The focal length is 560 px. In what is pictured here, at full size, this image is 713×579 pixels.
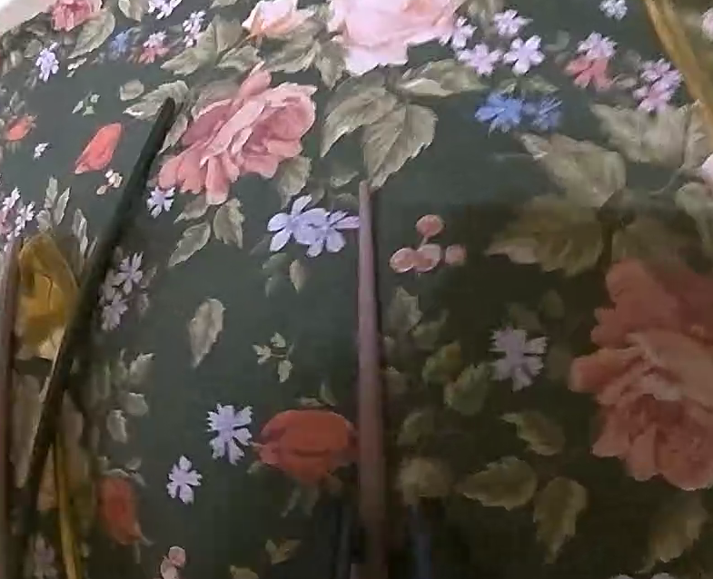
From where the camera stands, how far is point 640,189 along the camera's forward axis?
0.451 ft

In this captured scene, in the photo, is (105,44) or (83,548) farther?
(105,44)

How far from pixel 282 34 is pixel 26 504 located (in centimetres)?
20.7

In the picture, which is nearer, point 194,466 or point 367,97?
point 194,466

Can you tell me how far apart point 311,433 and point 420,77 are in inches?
4.80

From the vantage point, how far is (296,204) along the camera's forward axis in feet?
0.550

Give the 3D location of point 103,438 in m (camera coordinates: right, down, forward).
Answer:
(-0.079, 0.044, 0.157)

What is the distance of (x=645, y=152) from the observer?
0.142m

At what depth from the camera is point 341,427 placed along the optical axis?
13.1 cm

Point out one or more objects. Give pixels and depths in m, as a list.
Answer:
- brown stick (365, 370): 0.135 m

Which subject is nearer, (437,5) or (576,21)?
(576,21)

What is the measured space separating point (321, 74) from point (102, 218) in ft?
0.326

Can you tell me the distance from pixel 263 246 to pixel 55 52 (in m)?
0.239

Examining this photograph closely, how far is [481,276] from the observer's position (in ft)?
0.457

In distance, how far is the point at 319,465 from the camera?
12.9 cm

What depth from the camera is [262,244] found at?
16.4cm

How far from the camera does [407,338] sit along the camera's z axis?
0.450 feet

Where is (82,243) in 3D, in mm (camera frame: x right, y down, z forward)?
(-107, -21, 202)
